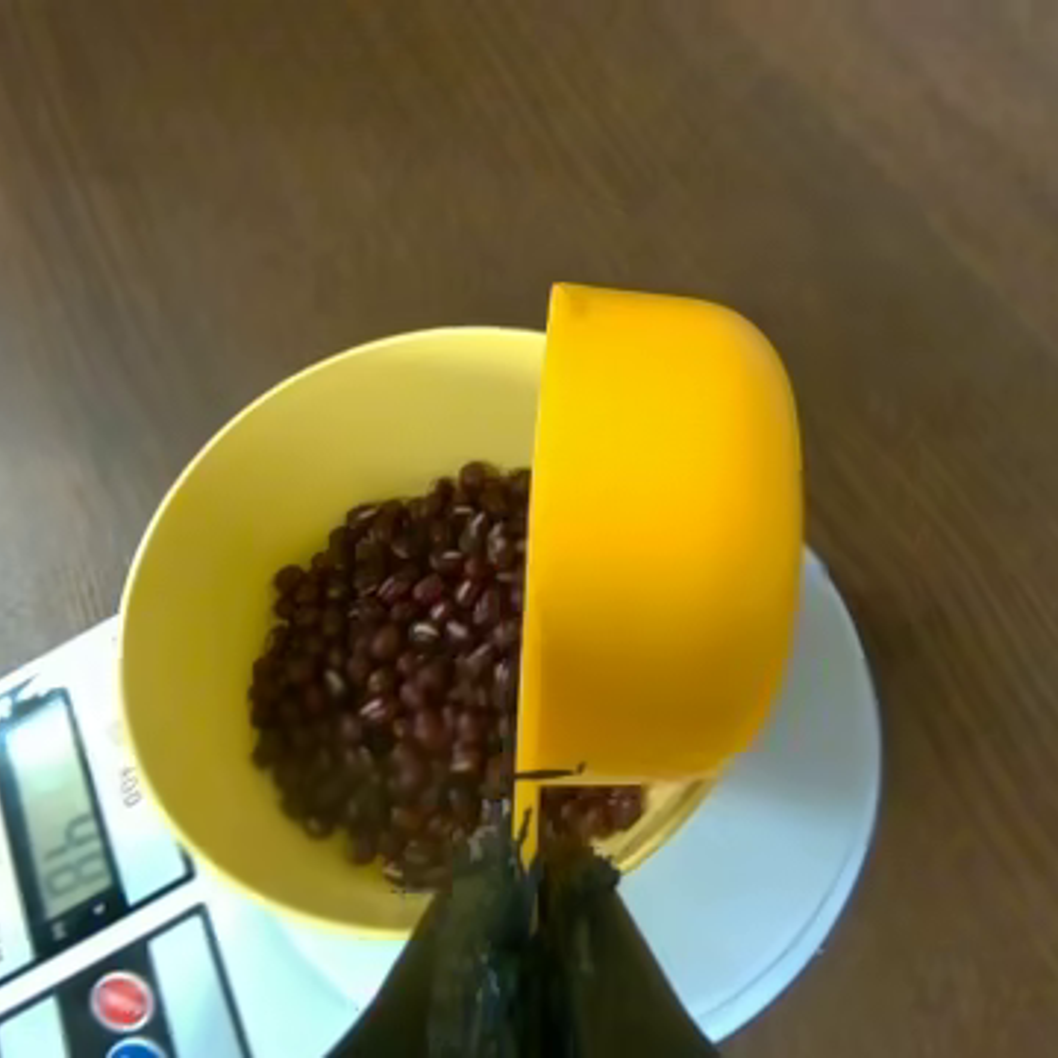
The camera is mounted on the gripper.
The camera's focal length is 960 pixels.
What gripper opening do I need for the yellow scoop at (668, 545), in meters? 0.034 m
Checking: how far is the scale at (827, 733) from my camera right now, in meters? 0.201 m
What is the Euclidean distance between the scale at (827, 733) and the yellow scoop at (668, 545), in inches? 4.3 in
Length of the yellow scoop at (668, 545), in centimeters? 6.4 cm
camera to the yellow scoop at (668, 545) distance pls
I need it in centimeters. 11.2 cm
